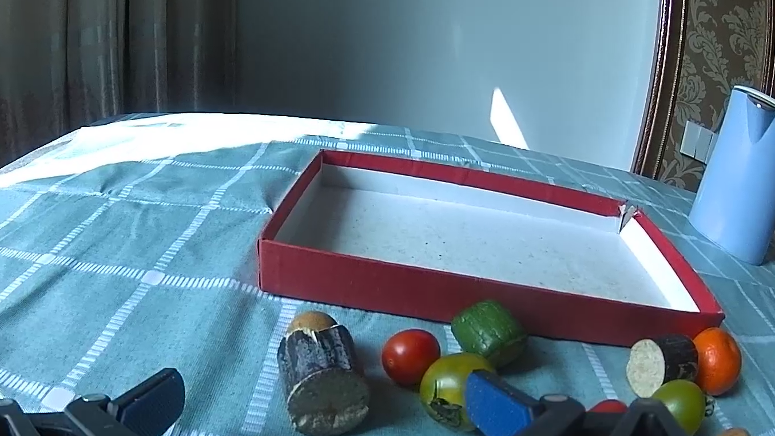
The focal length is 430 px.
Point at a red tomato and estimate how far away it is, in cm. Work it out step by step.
Location: (409, 351)
Edges: (390, 378), (426, 331)
Size in the image = sqrt((426 - 390)^2 + (378 - 331)^2) = 59 px
Actual size: about 2.6 cm
Distance from the camera = focal length * actual size / size in the image = 430 * 2.6 / 59 = 18.9 cm
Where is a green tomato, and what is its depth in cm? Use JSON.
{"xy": [682, 395], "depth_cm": 14.2}
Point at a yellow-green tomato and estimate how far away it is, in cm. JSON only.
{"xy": [444, 380], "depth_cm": 16.0}
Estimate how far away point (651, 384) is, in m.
0.171
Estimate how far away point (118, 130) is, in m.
0.552
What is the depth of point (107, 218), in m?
0.304
